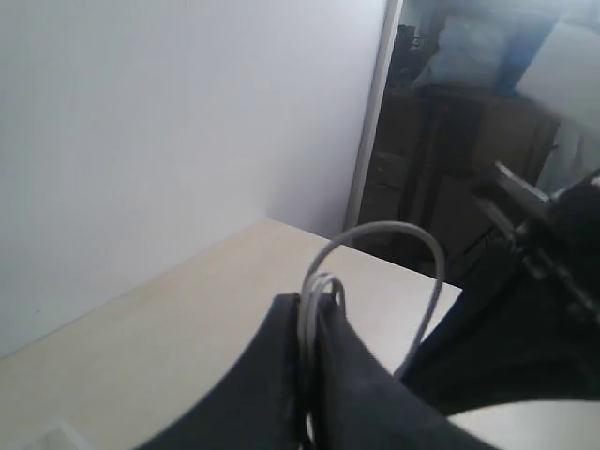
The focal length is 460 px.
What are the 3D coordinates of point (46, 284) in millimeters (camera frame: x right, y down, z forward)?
(-329, 105, 608)

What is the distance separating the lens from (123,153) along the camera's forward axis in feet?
2.153

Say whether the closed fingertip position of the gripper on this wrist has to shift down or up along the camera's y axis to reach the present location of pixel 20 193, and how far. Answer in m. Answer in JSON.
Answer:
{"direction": "up", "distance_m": 0.044}

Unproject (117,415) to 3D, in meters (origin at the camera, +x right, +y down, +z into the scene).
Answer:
(-0.204, 0.238, 0.525)

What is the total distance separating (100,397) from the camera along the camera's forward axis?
0.544 meters

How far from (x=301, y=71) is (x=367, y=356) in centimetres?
99.3

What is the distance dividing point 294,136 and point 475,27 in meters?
2.509

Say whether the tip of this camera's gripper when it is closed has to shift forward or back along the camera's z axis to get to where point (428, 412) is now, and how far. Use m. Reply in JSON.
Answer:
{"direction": "back", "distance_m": 0.052}

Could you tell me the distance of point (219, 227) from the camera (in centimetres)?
92.7

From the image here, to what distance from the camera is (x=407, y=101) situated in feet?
9.387

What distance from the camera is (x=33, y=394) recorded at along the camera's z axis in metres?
0.537

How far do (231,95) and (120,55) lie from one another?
0.250 metres

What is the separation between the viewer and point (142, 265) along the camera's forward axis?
76.0 centimetres

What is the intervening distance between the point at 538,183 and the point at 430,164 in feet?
2.068

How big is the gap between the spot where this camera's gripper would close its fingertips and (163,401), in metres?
0.505

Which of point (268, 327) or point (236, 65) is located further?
point (236, 65)

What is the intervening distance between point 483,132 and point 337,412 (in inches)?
113.59

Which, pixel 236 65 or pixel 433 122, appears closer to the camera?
pixel 236 65

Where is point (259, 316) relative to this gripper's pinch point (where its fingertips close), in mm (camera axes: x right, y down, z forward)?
(-64, 146, 610)

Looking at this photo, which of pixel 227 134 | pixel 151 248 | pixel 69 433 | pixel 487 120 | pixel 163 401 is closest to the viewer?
pixel 69 433

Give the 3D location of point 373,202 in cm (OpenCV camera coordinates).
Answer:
(48.9, -0.8, 300.2)

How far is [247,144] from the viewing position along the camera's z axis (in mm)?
924

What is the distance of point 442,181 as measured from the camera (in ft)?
9.029

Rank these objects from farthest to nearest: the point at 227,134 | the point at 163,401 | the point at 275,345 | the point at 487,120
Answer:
1. the point at 487,120
2. the point at 227,134
3. the point at 163,401
4. the point at 275,345

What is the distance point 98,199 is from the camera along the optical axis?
64.2cm

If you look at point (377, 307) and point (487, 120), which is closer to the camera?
point (377, 307)

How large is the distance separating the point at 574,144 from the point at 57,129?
82.24 inches
